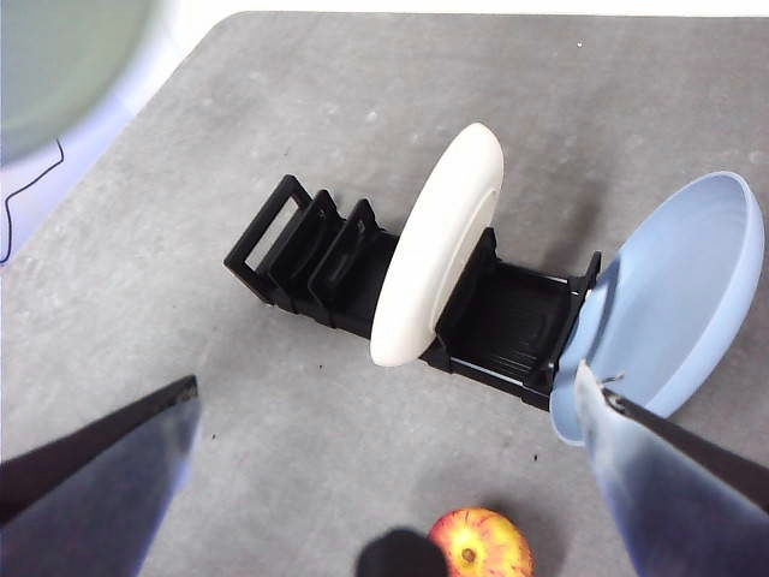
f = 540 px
Please report the up or down distance, in the wrist camera image, between the gripper's pointing line and the red apple seen at <481, 545>. [m] Digits only. Count down as positive.
Answer: 0.204
Sighting down the gripper, is the cream-white plate seen at <439, 241> within 0.02 metres of that line? Yes or no?
Answer: no
How far in the gripper's pointing direction does the blue plate seen at <673, 307> lie beyond the fingertips (m)? Digits only.
Answer: 0.211
Along the viewing direction, how far away is the red apple seen at <481, 545> (m)? Digits only.
Answer: 0.344
How far forward along the gripper's axis does the cream-white plate seen at <439, 241> sit relative to the gripper's fingertips (m)? Digits only.
Answer: 0.205
